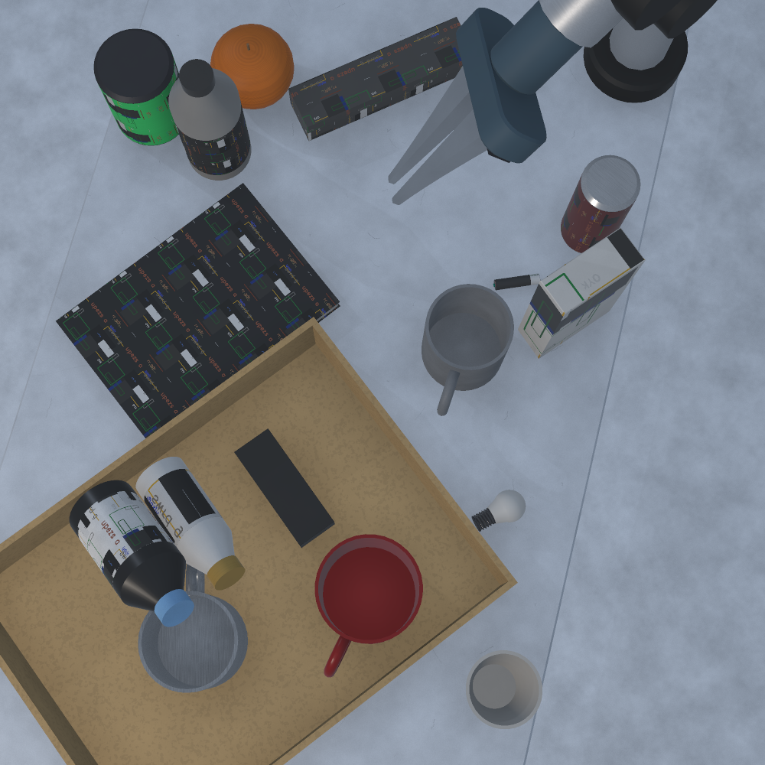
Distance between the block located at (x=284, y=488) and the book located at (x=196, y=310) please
The Euclidean distance from the block located at (x=284, y=488) to the book located at (x=196, y=310) measures 194 mm.
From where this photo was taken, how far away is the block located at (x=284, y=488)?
The z-distance from the camera to the block located at (x=284, y=488) is 1187 mm.
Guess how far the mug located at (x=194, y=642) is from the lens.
The mug located at (x=194, y=642) appears at a camera distance of 1180 mm.
